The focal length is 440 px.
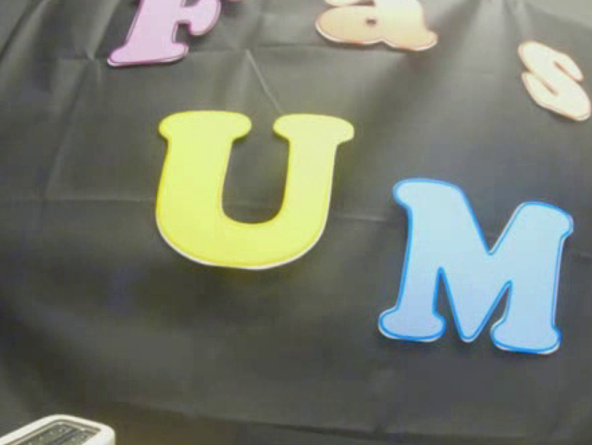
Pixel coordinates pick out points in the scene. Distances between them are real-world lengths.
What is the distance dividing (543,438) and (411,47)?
37.32 inches

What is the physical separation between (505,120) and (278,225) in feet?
1.747

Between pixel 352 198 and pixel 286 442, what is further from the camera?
pixel 352 198

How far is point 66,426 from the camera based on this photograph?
53.7 centimetres

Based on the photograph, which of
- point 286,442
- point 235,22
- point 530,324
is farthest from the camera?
point 235,22

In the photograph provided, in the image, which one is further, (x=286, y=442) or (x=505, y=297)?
(x=505, y=297)

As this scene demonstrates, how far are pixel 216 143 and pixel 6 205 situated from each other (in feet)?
1.550

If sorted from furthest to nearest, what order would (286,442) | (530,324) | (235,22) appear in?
1. (235,22)
2. (530,324)
3. (286,442)

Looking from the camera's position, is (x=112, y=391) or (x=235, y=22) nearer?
(x=112, y=391)

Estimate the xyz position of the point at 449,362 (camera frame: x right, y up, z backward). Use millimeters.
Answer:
(281, -268, -698)

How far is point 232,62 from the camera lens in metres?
0.859

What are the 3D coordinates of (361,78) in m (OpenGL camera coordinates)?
(0.135, 0.341, -0.833)

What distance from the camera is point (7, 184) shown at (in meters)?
0.786

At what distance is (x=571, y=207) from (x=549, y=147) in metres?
0.148

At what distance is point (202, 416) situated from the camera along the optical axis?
69.2cm

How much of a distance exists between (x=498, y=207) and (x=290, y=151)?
40.5 centimetres

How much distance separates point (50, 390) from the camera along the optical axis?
2.313 feet

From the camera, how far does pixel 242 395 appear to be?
0.698 metres

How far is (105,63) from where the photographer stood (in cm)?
86.7

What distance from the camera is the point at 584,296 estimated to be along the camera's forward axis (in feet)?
2.320

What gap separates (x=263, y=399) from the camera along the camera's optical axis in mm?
696

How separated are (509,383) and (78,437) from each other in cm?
76.1

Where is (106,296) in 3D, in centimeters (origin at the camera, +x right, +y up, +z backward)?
(-35.4, -14.3, -73.8)
